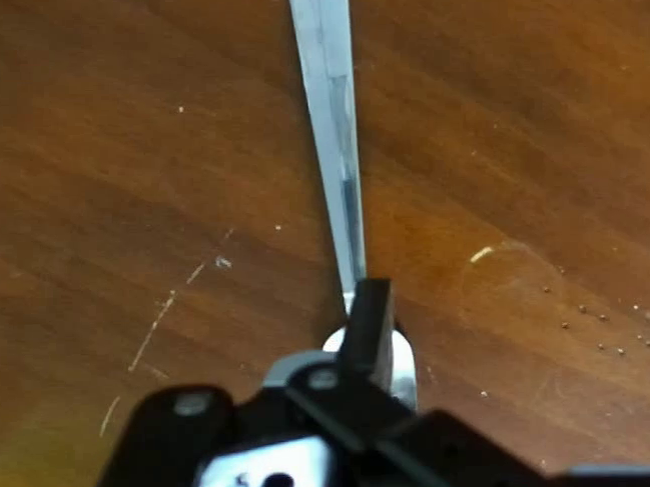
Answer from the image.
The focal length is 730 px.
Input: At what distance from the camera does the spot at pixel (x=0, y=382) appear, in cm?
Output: 23.8cm
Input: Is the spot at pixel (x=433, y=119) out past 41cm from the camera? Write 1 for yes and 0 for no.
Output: 0
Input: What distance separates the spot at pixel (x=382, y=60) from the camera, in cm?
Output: 21.0cm
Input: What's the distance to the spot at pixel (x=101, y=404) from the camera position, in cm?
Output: 23.4cm
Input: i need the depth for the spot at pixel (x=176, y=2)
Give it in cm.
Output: 21.7cm
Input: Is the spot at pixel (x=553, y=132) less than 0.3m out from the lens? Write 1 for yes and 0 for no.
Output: 1
